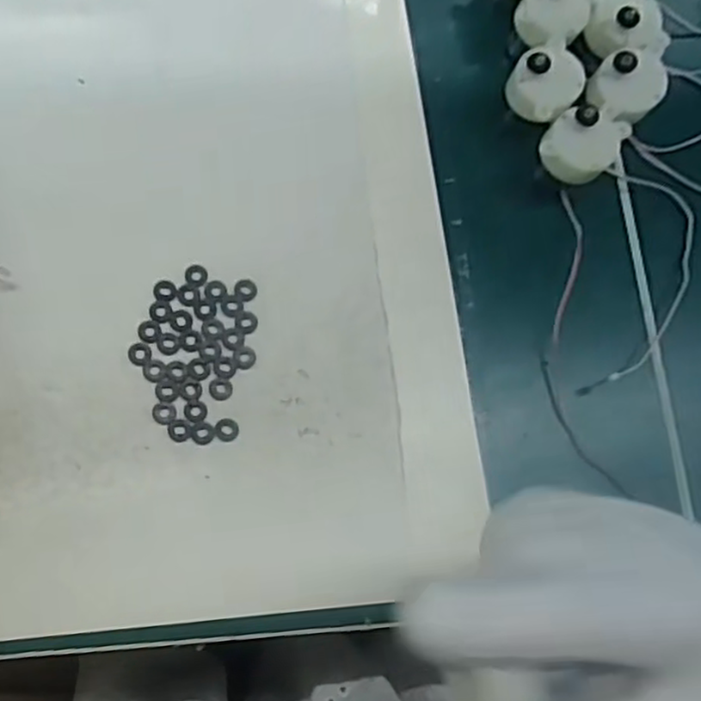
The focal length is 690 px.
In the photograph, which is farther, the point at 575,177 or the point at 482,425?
the point at 575,177

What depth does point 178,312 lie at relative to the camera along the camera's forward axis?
0.32m

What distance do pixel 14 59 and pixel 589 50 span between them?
0.912ft

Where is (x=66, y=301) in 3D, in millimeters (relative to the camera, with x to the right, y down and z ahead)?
(-129, -22, 301)

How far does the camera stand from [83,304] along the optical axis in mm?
303

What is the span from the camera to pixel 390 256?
358 millimetres

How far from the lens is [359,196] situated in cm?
36.6

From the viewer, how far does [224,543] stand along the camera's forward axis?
27.9 centimetres

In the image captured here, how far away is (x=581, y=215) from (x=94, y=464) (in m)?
0.27

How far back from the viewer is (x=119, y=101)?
0.34 meters

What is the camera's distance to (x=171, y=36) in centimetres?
36.5

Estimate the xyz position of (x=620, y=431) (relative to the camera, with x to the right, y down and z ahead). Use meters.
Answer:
(0.119, 0.043, 0.358)

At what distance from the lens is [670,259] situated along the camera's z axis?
15.80 inches

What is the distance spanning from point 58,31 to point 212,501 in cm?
24.3

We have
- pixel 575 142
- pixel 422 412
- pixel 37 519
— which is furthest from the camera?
pixel 575 142

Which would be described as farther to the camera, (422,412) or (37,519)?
(422,412)

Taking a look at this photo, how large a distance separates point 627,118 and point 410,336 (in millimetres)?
144

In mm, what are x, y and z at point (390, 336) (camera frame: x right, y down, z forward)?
(15, -3, 343)

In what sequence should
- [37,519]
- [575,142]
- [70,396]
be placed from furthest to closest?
[575,142] → [70,396] → [37,519]

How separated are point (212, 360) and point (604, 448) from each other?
185mm

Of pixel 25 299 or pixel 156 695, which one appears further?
pixel 156 695

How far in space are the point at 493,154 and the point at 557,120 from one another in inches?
1.19

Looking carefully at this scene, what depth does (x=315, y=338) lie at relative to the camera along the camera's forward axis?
333 mm
